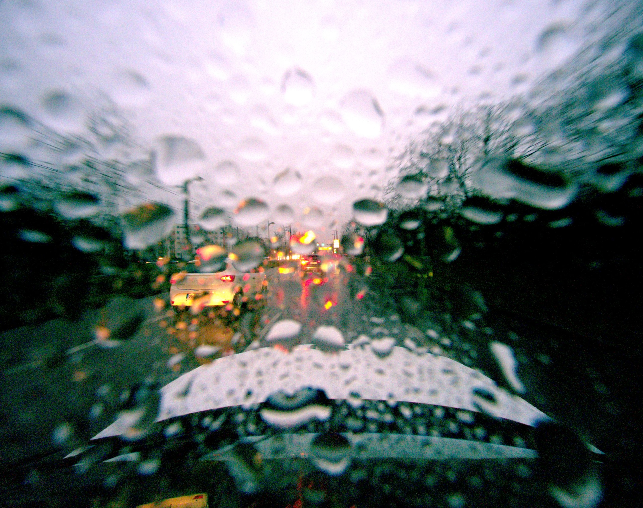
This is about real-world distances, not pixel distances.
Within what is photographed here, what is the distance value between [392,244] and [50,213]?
42182 millimetres

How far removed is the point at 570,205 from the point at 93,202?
31511mm

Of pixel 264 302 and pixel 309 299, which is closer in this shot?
pixel 264 302

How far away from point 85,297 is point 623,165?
19.2m

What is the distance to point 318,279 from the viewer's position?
17.0 m

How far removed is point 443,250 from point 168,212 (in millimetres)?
31659

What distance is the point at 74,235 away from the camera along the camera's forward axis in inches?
1389

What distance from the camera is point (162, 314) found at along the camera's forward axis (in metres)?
5.35

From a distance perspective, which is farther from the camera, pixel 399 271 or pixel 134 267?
pixel 134 267

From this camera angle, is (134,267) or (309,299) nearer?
(309,299)

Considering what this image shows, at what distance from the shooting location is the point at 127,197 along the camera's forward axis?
1010 centimetres

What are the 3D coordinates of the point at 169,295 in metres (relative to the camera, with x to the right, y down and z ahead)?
(-3.53, 0.96, 5.42)

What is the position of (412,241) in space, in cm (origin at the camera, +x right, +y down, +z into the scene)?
(1016, -127, 2819)

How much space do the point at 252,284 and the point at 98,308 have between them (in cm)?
462

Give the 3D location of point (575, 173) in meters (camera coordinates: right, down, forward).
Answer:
(10.41, -3.27, 10.04)

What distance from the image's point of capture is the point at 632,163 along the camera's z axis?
846 cm

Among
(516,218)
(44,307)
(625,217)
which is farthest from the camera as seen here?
(516,218)

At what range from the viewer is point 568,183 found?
10.3 m

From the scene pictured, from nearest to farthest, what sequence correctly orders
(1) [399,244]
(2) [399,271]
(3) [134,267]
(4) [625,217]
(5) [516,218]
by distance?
(4) [625,217], (5) [516,218], (2) [399,271], (1) [399,244], (3) [134,267]

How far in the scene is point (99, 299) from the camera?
781 cm

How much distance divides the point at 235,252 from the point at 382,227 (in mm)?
34368

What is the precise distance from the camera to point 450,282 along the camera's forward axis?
1085 cm

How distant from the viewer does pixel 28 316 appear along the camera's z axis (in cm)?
586
